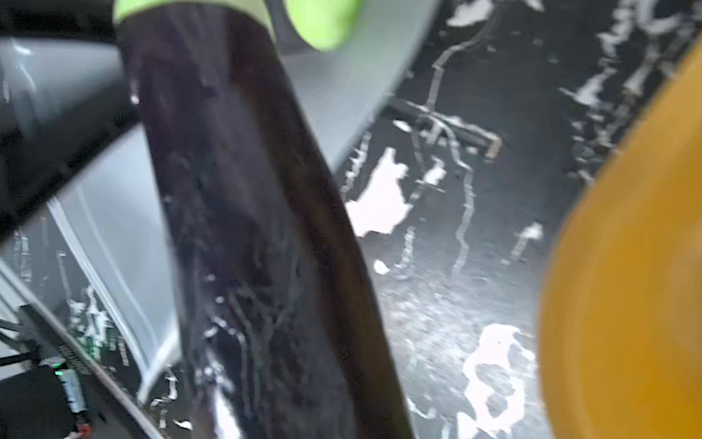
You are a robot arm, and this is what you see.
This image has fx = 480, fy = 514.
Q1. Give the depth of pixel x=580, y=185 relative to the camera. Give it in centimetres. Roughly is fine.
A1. 16 centimetres.

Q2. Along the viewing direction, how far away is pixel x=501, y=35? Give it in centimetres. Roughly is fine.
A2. 17 centimetres.

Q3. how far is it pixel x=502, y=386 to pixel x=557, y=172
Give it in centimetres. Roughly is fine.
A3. 8 centimetres.

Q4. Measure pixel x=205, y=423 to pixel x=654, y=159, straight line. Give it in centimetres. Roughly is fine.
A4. 9 centimetres.

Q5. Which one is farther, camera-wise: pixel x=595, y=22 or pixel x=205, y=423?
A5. Pixel x=595, y=22.

